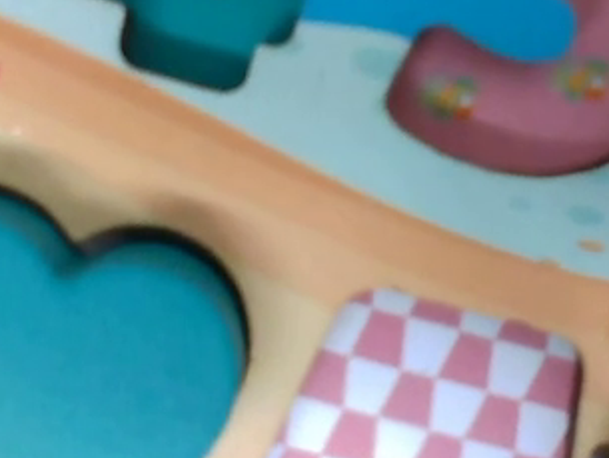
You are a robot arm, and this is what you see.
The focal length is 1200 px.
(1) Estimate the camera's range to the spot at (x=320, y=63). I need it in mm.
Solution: The depth is 113 millimeters.
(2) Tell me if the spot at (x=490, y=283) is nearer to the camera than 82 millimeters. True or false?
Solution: False
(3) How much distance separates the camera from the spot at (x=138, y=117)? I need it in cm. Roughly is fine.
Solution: The spot at (x=138, y=117) sits about 11 centimeters away.
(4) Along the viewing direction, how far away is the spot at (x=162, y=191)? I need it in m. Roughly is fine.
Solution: Roughly 0.12 meters from the viewpoint.
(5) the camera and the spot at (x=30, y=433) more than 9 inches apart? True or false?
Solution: False
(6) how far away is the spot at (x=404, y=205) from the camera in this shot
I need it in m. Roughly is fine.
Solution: The spot at (x=404, y=205) sits about 0.12 meters away.
